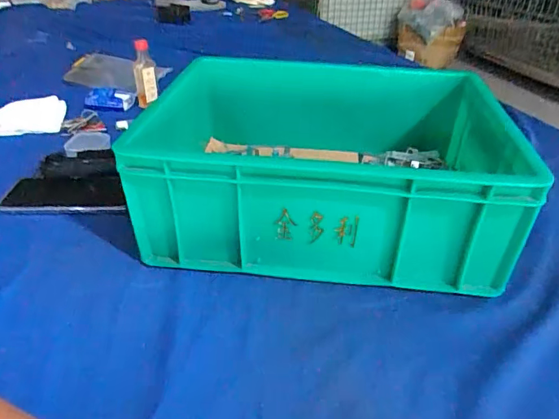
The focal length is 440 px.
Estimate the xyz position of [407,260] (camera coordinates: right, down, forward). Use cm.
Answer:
(13.1, 5.2, 44.7)

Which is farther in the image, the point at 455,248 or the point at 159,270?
the point at 159,270

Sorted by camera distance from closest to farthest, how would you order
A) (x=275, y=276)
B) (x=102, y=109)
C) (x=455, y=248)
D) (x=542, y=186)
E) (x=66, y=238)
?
1. (x=542, y=186)
2. (x=455, y=248)
3. (x=275, y=276)
4. (x=66, y=238)
5. (x=102, y=109)

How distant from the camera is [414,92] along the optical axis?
0.615 meters

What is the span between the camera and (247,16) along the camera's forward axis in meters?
1.470

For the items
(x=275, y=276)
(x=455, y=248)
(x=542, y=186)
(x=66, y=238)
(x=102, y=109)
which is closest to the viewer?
(x=542, y=186)

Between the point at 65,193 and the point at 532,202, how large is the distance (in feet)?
1.764

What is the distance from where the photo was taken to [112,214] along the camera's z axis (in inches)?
21.94

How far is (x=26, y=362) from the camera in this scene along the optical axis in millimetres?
414

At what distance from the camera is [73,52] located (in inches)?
45.24

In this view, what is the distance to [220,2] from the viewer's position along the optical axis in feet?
4.924

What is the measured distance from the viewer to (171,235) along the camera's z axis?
1.524 feet

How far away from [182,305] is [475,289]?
30.5 cm

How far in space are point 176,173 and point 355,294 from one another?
21.7 centimetres

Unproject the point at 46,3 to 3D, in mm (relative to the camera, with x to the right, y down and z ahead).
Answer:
(-741, -658, 1405)

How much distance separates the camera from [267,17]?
1461mm

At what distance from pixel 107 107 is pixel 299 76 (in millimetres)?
386

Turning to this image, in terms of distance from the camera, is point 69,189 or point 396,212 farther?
point 69,189

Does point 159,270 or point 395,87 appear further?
point 395,87

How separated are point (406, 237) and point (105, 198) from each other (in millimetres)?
381

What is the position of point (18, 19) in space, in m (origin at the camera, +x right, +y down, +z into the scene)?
(-0.745, -0.545, 1.267)

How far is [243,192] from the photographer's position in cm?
41.6

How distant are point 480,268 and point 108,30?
120.9 centimetres
